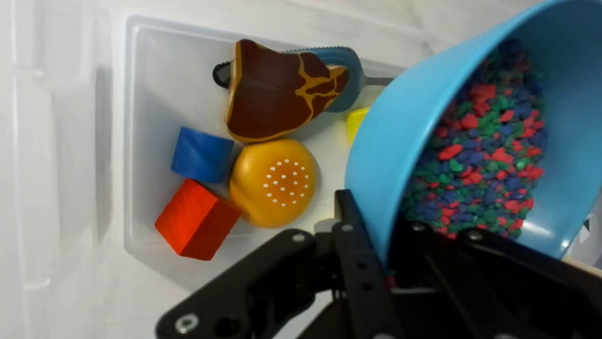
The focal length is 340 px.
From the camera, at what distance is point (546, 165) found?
0.21m

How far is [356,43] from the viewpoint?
273mm

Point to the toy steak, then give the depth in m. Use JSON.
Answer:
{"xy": [277, 94], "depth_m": 0.232}

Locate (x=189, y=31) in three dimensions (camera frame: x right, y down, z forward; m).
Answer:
(-0.072, -0.088, 0.219)

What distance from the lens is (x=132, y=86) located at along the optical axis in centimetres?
21.2

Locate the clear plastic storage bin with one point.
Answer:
[150,84]

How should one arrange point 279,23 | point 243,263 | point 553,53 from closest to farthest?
1. point 243,263
2. point 553,53
3. point 279,23

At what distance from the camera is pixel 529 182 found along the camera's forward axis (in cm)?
20.0

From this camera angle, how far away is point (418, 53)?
0.989 feet

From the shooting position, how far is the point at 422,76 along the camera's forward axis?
13.5cm

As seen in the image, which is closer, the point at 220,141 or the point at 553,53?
the point at 553,53

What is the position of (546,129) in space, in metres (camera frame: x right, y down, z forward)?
(0.140, -0.024, 0.199)

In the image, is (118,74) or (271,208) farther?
(271,208)

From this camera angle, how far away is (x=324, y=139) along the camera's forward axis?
0.919 ft

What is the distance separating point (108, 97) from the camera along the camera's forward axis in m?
0.21

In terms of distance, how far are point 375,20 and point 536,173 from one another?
0.16 meters

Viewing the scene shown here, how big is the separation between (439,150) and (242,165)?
12.8 cm

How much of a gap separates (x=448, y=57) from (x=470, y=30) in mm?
230

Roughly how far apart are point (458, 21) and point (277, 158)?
0.21 meters
